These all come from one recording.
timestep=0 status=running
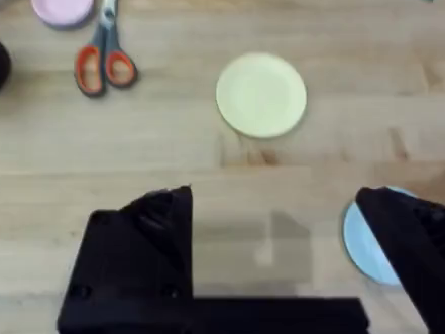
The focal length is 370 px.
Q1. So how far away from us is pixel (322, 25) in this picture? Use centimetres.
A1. 51.9 centimetres.

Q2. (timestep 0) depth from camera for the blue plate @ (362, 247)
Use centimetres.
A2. 44.7 centimetres.

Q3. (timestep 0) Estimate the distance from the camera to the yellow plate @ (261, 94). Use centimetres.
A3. 48.2 centimetres.

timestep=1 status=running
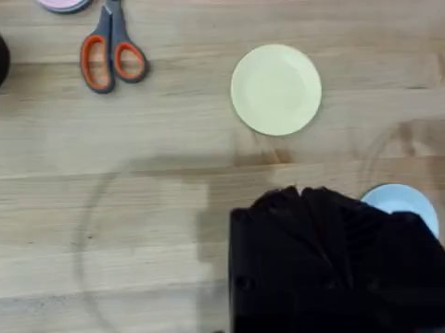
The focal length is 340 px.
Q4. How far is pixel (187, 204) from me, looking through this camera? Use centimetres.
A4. 41.3 centimetres.

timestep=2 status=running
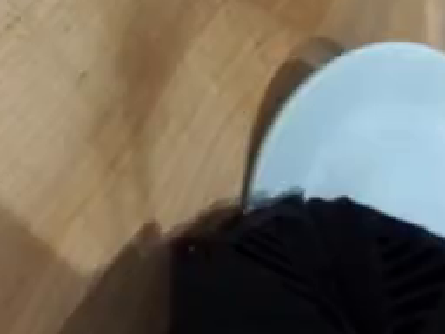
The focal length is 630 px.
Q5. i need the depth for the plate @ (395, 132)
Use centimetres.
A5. 22.0 centimetres.

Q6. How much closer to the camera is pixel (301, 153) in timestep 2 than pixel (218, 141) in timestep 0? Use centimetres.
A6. 25.9 centimetres.

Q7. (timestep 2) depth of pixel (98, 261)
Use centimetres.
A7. 14.7 centimetres.

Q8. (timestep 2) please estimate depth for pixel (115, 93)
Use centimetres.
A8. 14.7 centimetres.

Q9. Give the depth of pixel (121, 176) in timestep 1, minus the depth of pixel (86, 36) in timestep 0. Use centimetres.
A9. -6.9 centimetres.

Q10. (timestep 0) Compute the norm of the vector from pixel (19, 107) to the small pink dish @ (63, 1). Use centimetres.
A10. 15.5 centimetres.

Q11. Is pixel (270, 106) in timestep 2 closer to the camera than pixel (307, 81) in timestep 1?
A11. Yes.

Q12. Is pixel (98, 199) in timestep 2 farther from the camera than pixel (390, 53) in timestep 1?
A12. No.

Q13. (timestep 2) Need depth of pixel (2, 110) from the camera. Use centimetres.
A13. 12.0 centimetres.

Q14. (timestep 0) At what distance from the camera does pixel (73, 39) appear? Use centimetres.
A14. 47.5 centimetres.

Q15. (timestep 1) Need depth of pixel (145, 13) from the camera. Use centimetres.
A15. 42.5 centimetres.

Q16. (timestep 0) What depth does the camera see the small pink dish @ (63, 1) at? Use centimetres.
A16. 47.5 centimetres.

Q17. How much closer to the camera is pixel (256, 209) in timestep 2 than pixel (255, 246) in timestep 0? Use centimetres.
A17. 24.6 centimetres.

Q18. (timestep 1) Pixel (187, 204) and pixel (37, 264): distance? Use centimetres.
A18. 18.8 centimetres.

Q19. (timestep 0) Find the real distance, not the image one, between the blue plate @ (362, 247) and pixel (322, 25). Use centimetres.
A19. 29.9 centimetres.

